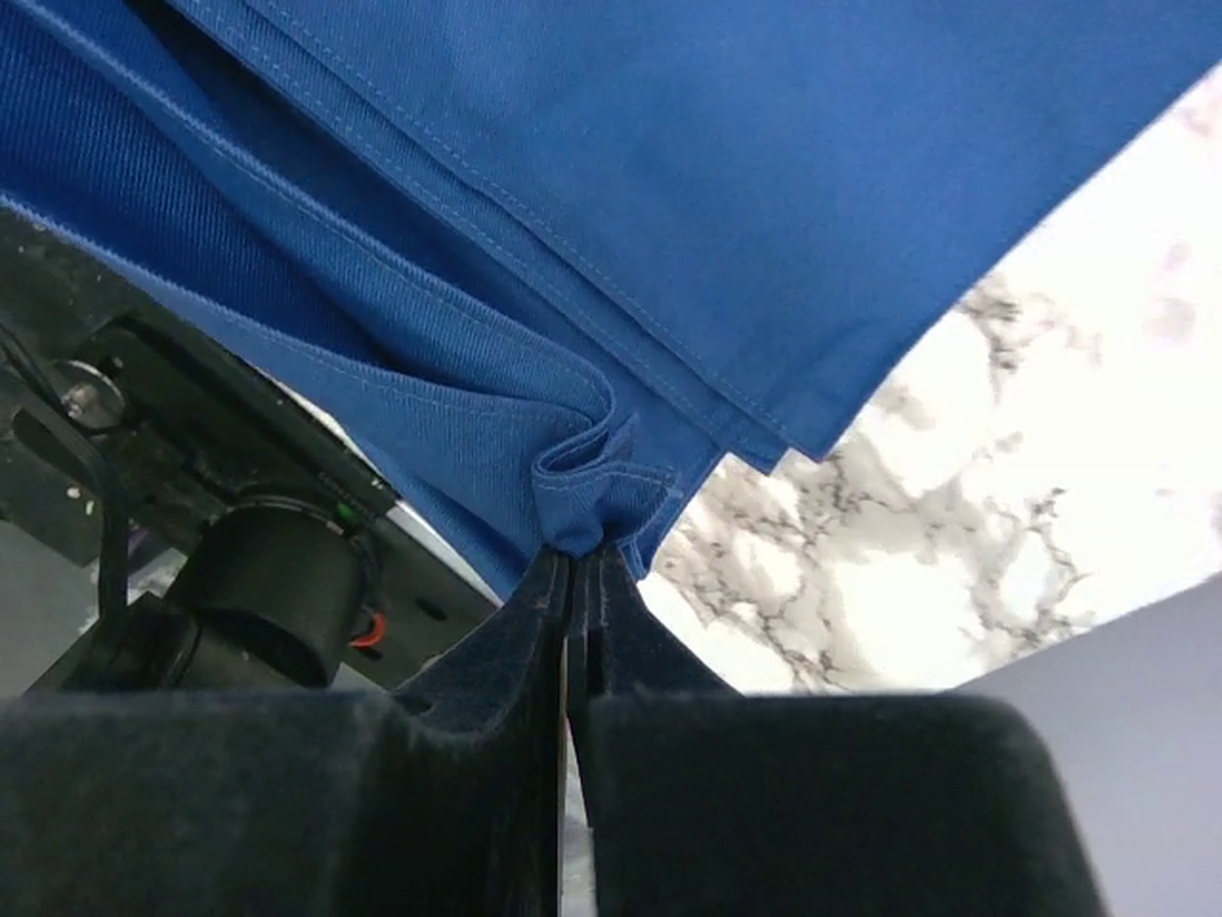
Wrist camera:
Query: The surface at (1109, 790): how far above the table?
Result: It's 5.0 centimeters up.
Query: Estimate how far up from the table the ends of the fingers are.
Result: The drop is 11.6 centimeters.
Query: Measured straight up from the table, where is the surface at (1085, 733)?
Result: It's 2.6 centimeters up.
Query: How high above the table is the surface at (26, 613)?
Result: It's 0.0 centimeters up.
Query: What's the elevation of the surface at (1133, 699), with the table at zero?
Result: Its height is 2.1 centimeters.
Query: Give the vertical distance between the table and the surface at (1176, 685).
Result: Its height is 2.1 centimeters.
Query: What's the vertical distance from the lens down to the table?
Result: The camera is at 22.7 centimeters.
